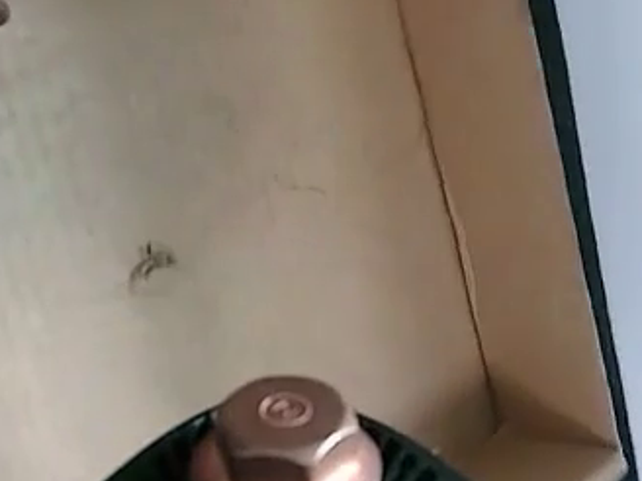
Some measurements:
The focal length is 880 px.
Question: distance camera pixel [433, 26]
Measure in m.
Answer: 0.225 meters

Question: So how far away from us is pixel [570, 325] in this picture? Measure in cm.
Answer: 21.7 centimeters

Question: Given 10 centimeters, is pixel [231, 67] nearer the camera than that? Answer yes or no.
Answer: no

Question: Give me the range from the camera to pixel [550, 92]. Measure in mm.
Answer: 275 millimeters

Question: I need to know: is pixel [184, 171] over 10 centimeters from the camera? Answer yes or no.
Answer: yes

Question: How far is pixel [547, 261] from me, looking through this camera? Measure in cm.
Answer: 21.8 centimeters

